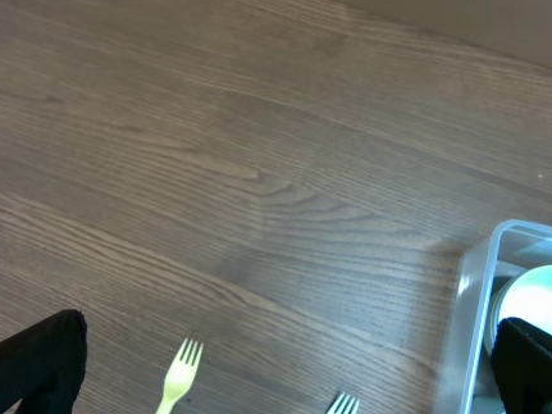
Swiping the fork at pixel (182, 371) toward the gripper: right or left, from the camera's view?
right
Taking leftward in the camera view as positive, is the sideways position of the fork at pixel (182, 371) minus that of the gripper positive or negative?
positive
